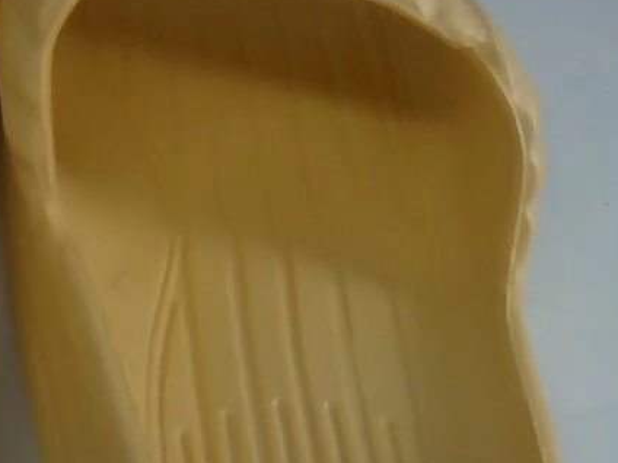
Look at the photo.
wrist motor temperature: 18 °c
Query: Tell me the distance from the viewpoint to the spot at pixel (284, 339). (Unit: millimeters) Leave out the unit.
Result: 237
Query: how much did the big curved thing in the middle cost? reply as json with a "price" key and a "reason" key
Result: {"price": null, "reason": "can't tell the price from a photo"}
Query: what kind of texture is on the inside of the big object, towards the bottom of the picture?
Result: it has raised ridges running lengthwise, side by side.
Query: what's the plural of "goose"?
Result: geese
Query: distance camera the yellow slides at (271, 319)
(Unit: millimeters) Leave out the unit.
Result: 240
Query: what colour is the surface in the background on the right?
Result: it's a pale bluish grey.
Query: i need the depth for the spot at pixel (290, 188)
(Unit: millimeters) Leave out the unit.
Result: 260
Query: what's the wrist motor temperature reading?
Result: 18 °c
